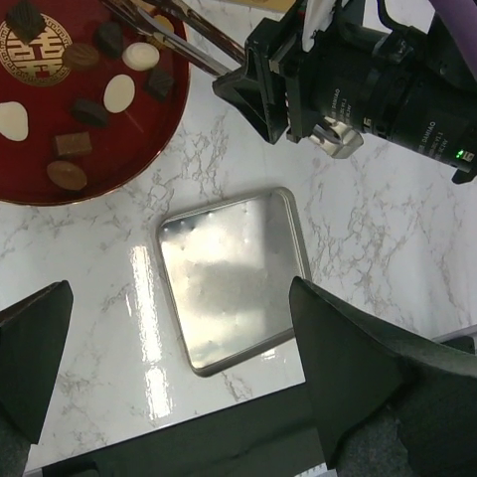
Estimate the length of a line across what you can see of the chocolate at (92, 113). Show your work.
Actual size ≈ 3.3 cm
Endpoints: (73, 107), (108, 119)
Size in the image = √((108 - 73)² + (119 - 107)²) = 37 px
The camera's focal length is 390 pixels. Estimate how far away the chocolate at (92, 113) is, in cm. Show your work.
Distance from the camera = focal length · actual size / size in the image = 390 · 3.3 / 37 = 34.8 cm
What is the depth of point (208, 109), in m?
0.443
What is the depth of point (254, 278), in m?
0.469
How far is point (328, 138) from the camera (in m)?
0.308
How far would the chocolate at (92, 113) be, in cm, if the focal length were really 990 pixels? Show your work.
Distance from the camera = focal length · actual size / size in the image = 990 · 3.3 / 37 = 88.3 cm
